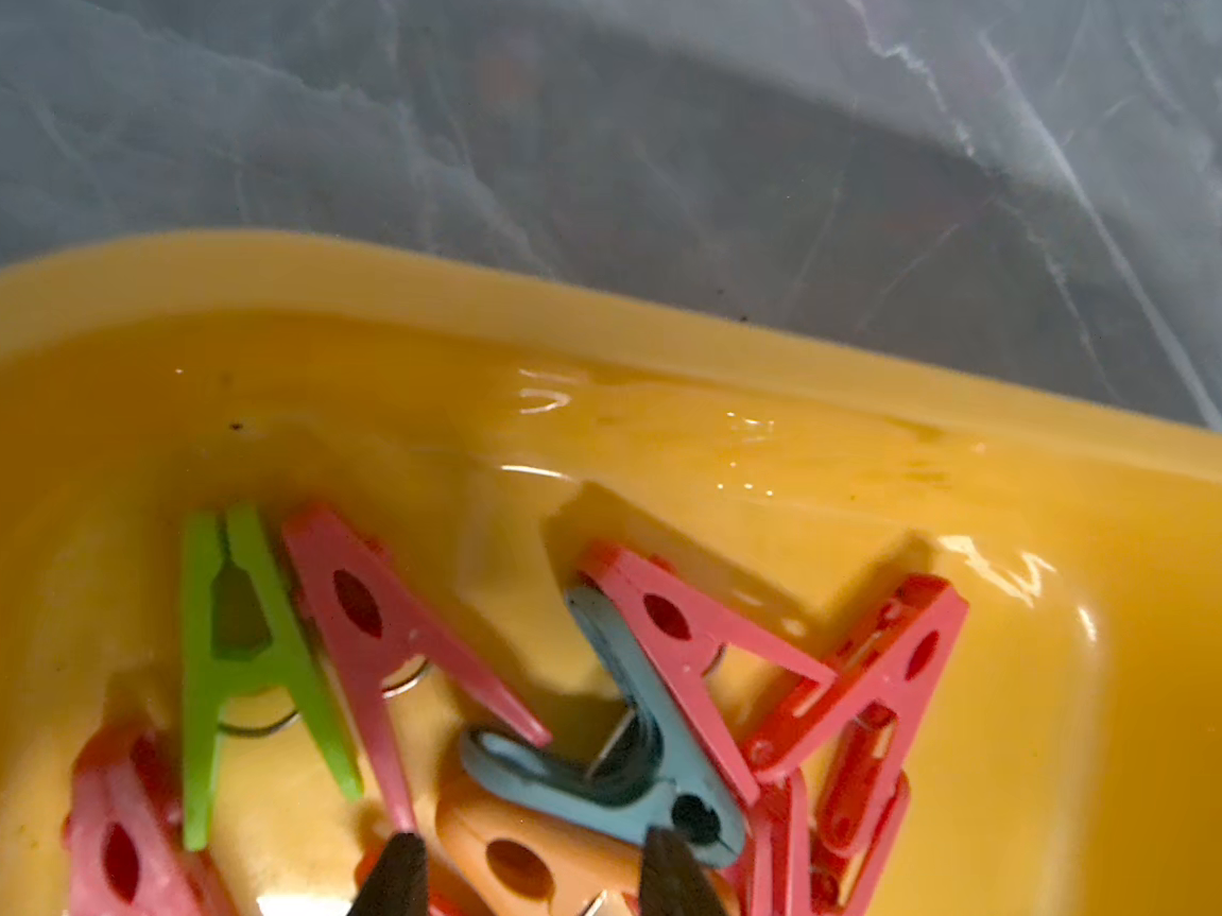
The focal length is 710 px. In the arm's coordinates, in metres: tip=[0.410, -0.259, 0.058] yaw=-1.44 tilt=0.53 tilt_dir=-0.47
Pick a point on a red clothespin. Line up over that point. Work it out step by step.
Red clothespin: pixel (150, 895)
Where the gripper would land: (496, 774)
Error right in the image ~ -0.053 m
Error up in the image ~ -0.011 m
Image right, in the arm's axes = (cos(yaw), sin(yaw)) = (cos(-1.44), sin(-1.44)) = (0.130, -0.991)
Image up, in the arm's axes = (-sin(yaw), cos(yaw)) = (0.991, 0.130)
Move = error right * image right + error up * image up = -0.053 * (0.130, -0.991) + (-0.011) * (0.991, 0.130) = (-0.018, 0.051) m
Goal = tip + move = (0.410, -0.259) + (-0.018, 0.051) = (0.392, -0.208) m
Length of the move = sqrt((-0.018)**2 + 0.051**2) = 0.054 m
Lined up before the move (within 0.02 m)? 0.054 >= 0.02, so no
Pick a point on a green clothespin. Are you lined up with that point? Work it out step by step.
Green clothespin: pixel (242, 629)
Where the gripper would land: (496, 774)
Error right in the image ~ -0.040 m
Error up in the image ~ 0.024 m
Image right, in the arm's axes = (cos(yaw), sin(yaw)) = (cos(-1.44), sin(-1.44)) = (0.130, -0.991)
Image up, in the arm's axes = (-sin(yaw), cos(yaw)) = (0.991, 0.130)
Move = error right * image right + error up * image up = -0.040 * (0.130, -0.991) + 0.024 * (0.991, 0.130) = (0.019, 0.043) m
Goal = tip + move = (0.410, -0.259) + (0.019, 0.043) = (0.429, -0.216) m
Length of the move = sqrt(0.019**2 + 0.043**2) = 0.047 m
Lined up (within 0.02 m)? 0.047 >= 0.02, so no
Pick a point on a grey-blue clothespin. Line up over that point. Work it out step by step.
Grey-blue clothespin: pixel (653, 780)
Where the gripper would land: (496, 774)
Error right in the image ~ 0.027 m
Error up in the image ~ -0.004 m
Image right, in the arm's axes = (cos(yaw), sin(yaw)) = (cos(-1.44), sin(-1.44)) = (0.130, -0.991)
Image up, in the arm's axes = (-sin(yaw), cos(yaw)) = (0.991, 0.130)
Move = error right * image right + error up * image up = 0.027 * (0.130, -0.991) + (-0.004) * (0.991, 0.130) = (0.000, -0.027) m
Goal = tip + move = (0.410, -0.259) + (0.000, -0.027) = (0.410, -0.286) m
Length of the move = sqrt(0.000**2 + (-0.027)**2) = 0.027 m
Lined up before the move (within 0.02 m)? 0.027 >= 0.02, so no
